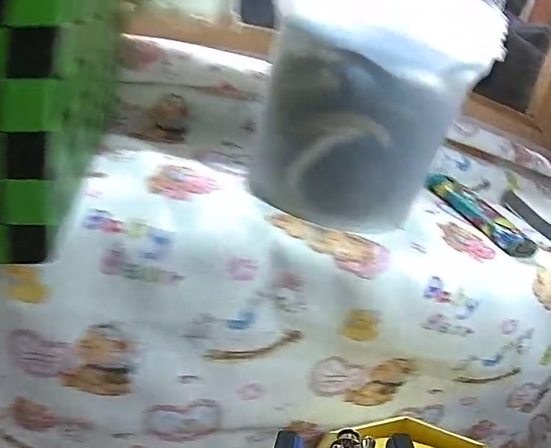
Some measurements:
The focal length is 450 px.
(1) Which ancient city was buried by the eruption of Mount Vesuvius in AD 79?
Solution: Pompeii
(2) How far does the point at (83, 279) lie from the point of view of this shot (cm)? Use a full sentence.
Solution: The camera is separated from the point at (83, 279) by 14.4 centimeters.
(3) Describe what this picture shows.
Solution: A translucent grey tub, a green and black checkered object and a colourful slim item are seen over a white cloth printed with bears, hearts and rocking horses, with part of something yellow at the bottom edge.
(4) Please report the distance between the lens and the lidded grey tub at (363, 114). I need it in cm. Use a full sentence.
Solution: Seen from the camera, the lidded grey tub at (363, 114) lies at a depth of 15.8 centimeters.
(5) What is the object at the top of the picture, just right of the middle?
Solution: It is a translucent greyish plastic tub with a whitish top.
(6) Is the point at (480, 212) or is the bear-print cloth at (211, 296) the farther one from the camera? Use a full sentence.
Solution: Of the point at (480, 212) and the bear-print cloth at (211, 296), the more distant from the viewpoint is the point at (480, 212).
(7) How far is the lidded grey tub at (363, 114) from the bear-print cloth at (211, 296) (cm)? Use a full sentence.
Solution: The actual distance between the lidded grey tub at (363, 114) and the bear-print cloth at (211, 296) is close to 8.5 centimeters.
